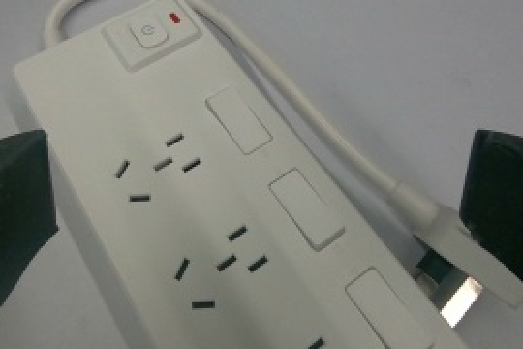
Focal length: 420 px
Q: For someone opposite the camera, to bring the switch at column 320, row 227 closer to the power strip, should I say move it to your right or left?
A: Right.
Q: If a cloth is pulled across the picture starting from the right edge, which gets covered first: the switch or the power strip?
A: The switch.
